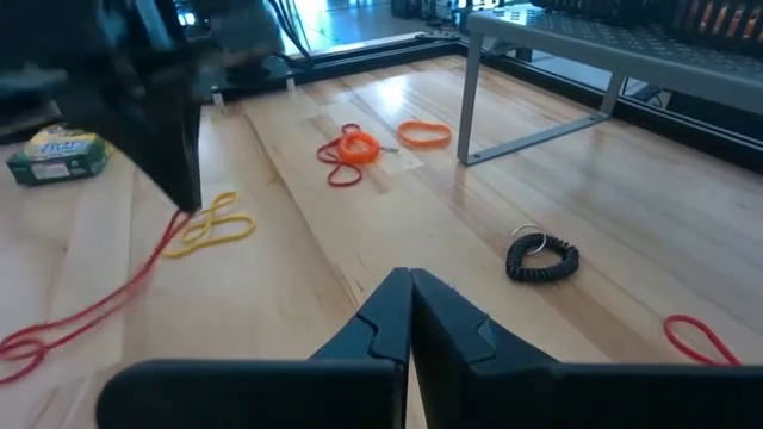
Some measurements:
- Before I do anything, I need to know how wide the black coil at x=554, y=273 is. [centimetres] Format: JSON
- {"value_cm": 4.8}
- between the black coil at x=554, y=273 and the grey stand at x=470, y=159 which is further from camera
Format: JSON
- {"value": "grey stand"}
- How far into the scene is the yellow-and-green cardboard crayon box at x=64, y=154, counting from the camera (centimetres)? Format: JSON
- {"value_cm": 39.3}
